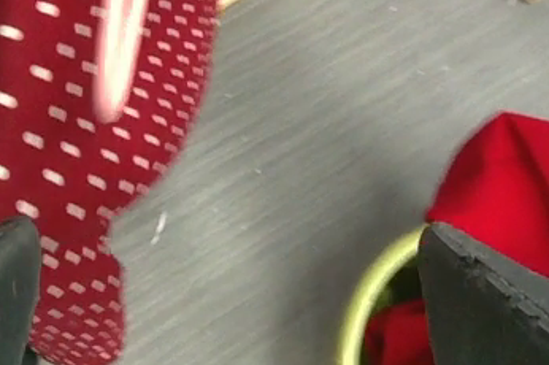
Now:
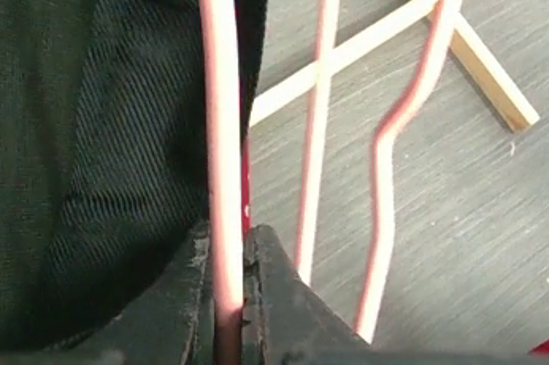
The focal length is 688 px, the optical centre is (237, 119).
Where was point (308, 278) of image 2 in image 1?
[286, 123]
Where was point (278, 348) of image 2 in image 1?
on the gripper
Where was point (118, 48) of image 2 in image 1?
out of view
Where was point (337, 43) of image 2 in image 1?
out of view
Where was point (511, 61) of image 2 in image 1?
out of view
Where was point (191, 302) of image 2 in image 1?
on the gripper
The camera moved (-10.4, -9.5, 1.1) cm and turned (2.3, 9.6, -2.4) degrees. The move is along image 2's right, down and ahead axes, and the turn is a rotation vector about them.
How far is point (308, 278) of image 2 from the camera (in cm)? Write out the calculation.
In image 1: (286, 123)
Lens distortion: small
With the camera's turn undone = (286, 123) rotated by (-2.3, -9.6, 2.4) degrees = (170, 150)
Shift in x = 170 − 308 = -138 px
Pixels from centre = 170 − 237 = -67 px
Depth = (focal length × move right − pixels from centre × move ahead) ÷ shift = (688 × (-10.4) − (-67) × 1.1) ÷ (-138) = (-7155.2 − (-73.7)) ÷ (-138) = -7081.5 ÷ (-138) = 51.3 cm
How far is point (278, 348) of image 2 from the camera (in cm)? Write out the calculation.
In image 1: it moves with the camera, so can't triangulate
Estimated depth ≈ 7.7 cm
